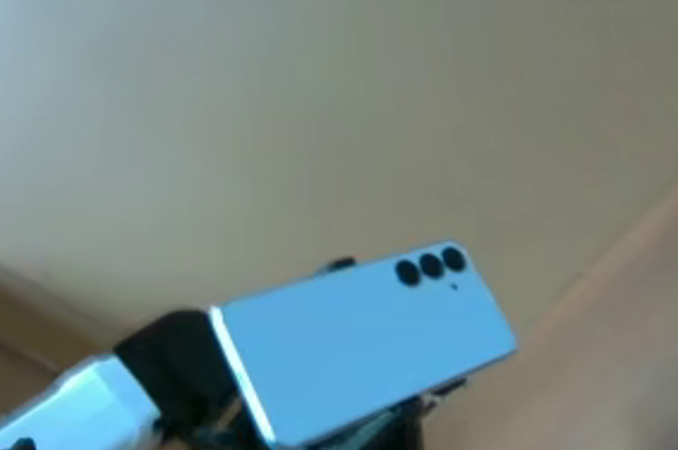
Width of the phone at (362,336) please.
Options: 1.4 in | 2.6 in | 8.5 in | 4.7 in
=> 2.6 in
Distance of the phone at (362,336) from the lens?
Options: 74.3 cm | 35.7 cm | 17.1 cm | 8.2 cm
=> 35.7 cm
